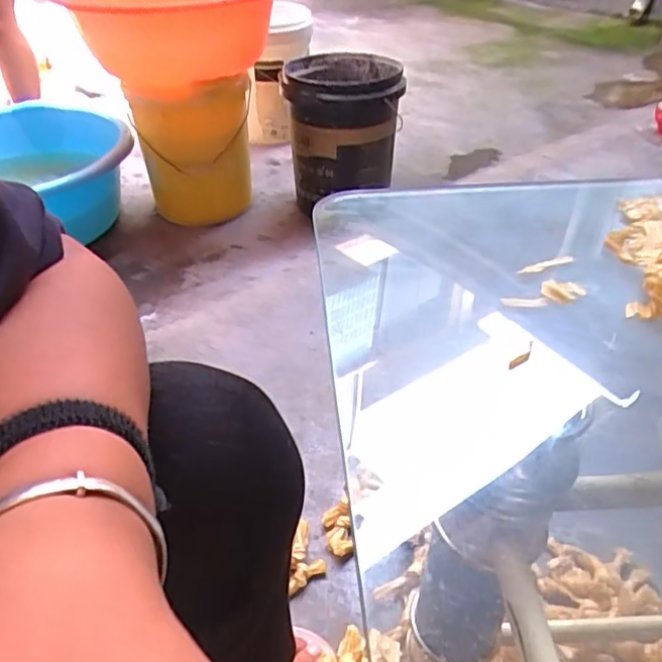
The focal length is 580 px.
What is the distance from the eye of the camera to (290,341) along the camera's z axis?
3.391ft

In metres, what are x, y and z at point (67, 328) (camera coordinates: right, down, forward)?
(-0.112, -0.001, 0.246)

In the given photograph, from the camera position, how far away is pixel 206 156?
1.27 metres

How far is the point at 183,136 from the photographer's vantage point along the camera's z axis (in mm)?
1240

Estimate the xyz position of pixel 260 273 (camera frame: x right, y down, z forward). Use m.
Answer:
(-0.151, -0.123, 1.253)

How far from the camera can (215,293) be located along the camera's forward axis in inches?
47.99

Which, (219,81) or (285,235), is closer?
(219,81)

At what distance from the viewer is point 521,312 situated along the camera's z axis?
39.8 cm

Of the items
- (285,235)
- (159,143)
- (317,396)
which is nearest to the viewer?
(317,396)

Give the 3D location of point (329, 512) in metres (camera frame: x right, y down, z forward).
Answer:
(-0.002, 0.243, 0.781)

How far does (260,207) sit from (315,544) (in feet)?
3.42

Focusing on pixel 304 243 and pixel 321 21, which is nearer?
pixel 304 243

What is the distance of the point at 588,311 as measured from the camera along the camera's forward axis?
0.39 m

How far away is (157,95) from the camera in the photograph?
116.2 cm

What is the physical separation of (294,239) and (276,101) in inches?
19.10

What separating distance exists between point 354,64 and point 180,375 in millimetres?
1222

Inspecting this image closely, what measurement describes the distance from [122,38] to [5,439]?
1.09 meters

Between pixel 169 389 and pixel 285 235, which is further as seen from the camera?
pixel 285 235

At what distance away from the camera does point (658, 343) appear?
369 millimetres

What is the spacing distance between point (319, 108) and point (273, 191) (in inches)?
16.55

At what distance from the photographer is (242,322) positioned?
1103 millimetres

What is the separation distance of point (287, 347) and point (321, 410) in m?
0.15

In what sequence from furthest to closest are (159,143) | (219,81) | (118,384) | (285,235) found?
(285,235) → (159,143) → (219,81) → (118,384)
